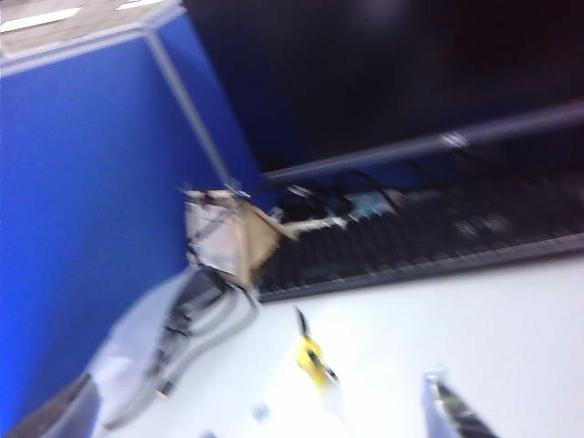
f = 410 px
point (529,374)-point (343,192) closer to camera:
Point (529,374).
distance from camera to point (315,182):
70.5 cm.
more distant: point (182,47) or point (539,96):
Point (182,47).
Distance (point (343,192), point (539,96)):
33.0 cm.
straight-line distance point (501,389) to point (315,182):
43.0 cm.
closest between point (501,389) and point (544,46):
Point (501,389).
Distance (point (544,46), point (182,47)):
57.7 cm.
